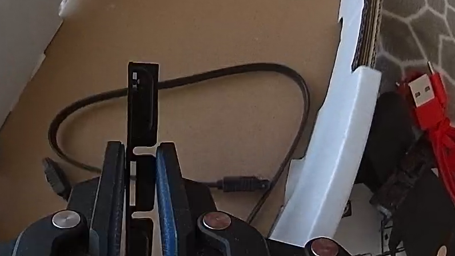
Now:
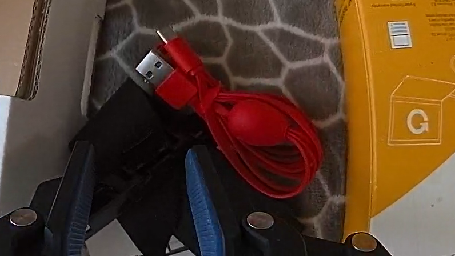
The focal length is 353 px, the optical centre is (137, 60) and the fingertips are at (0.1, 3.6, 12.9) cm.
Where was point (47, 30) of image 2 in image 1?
[376, 24]
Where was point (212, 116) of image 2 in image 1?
[440, 143]
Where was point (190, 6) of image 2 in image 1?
[421, 50]
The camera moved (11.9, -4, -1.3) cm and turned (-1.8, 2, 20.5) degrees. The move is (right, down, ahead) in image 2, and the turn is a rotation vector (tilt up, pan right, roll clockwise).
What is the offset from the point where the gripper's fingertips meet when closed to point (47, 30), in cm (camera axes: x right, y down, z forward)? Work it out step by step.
Same point in image 1: (376, 24)
Lens distortion: too large to triangulate
Estimated depth ≈ 13.7 cm
Right of the camera = (x - centre x) * depth / focal length = (47 - 137) * 13.7 / 353 = -3.5 cm
Down from the camera = (y - centre y) * depth / focal length = (30 - 60) * 13.7 / 353 = -1.2 cm
Offset = (right, down, depth) - fingertips = (-3.5, -1.2, 13.7) - (0.1, 3.6, 12.9) = (-3.6, -4.8, 0.8) cm
Would the fingertips close on that exact spot? no
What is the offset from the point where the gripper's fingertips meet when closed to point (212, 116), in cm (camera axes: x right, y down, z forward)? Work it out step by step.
Same point in image 1: (440, 143)
Lens distortion: too large to triangulate
Estimated depth ≈ 14.0 cm
Right of the camera = (x - centre x) * depth / focal length = (212 - 137) * 14.0 / 353 = 3.0 cm
Down from the camera = (y - centre y) * depth / focal length = (116 - 60) * 14.0 / 353 = 2.2 cm
Offset = (right, down, depth) - fingertips = (3.0, 2.2, 14.0) - (0.1, 3.6, 12.9) = (2.9, -1.4, 1.1) cm
Would the fingertips close on that exact spot? maybe
